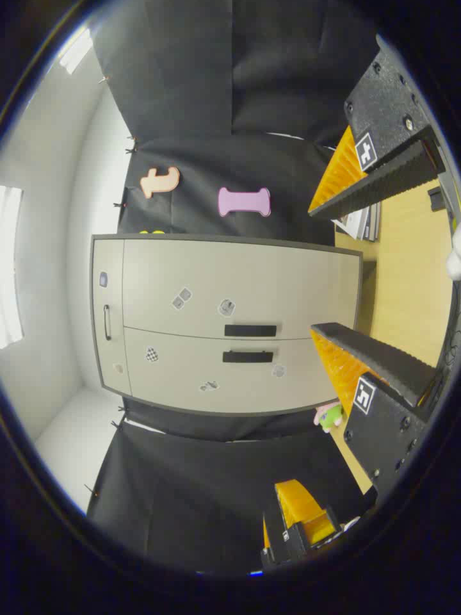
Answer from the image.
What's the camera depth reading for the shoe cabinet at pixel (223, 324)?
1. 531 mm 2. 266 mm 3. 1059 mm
1.
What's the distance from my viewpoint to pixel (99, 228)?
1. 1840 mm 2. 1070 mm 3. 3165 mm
2.
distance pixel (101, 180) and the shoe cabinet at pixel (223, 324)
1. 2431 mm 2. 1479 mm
2.
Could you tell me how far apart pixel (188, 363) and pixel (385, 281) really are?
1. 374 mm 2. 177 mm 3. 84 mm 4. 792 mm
4.
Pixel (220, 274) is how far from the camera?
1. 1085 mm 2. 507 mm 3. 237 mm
2.
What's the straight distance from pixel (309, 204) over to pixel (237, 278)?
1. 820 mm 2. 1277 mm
1.
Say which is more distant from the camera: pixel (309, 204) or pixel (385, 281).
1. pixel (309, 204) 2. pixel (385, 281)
1.
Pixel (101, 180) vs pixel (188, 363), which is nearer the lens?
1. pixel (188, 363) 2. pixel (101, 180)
1.
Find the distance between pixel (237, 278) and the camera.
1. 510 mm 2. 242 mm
1.
